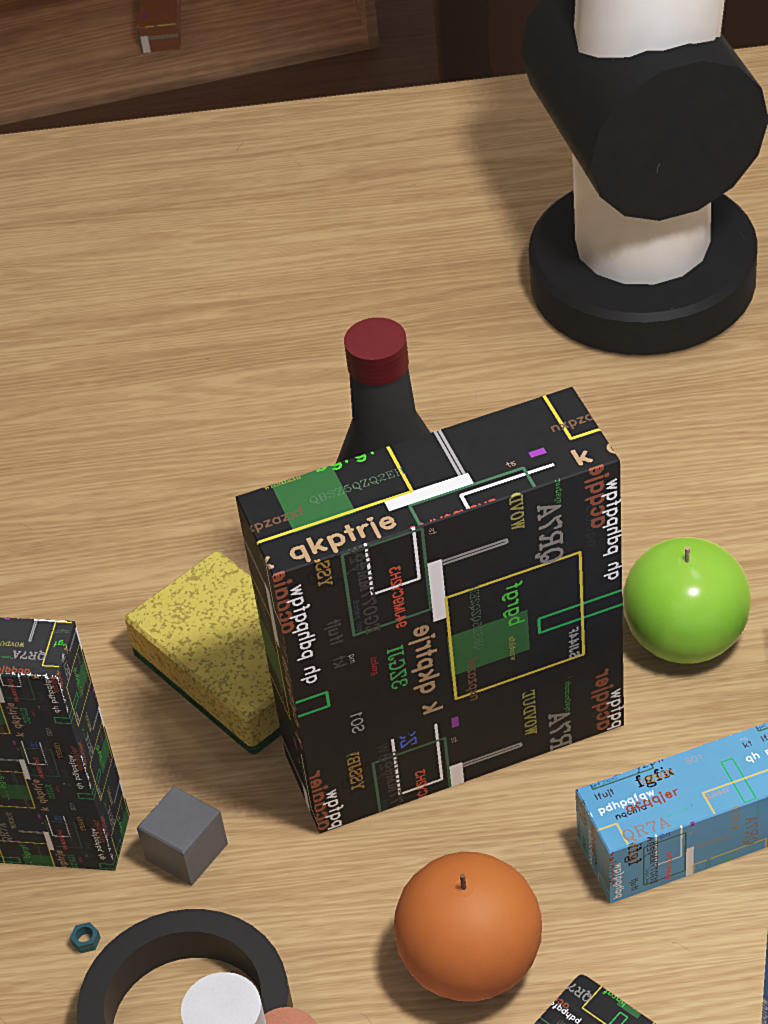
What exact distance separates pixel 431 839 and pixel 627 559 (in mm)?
217

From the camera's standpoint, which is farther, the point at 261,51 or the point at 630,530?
the point at 261,51

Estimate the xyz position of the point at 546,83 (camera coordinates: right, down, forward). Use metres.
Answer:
(0.095, -0.251, 1.335)

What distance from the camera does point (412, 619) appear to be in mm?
1087

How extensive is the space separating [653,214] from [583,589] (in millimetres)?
305

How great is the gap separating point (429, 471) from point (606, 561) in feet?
0.35

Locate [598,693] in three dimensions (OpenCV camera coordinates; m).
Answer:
(0.111, 0.094, 1.181)

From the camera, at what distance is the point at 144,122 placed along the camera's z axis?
160.9cm

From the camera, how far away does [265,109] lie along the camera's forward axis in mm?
1607

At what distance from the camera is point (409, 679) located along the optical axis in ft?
3.67

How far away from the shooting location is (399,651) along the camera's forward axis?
1.10 m

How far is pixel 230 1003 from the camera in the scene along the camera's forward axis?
0.85 m

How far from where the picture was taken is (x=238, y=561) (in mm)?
1314

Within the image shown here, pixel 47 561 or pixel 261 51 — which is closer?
pixel 47 561

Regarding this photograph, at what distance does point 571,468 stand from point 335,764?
0.20 metres

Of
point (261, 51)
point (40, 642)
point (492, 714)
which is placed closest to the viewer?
point (40, 642)

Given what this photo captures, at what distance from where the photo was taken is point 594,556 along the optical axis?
1.10 m
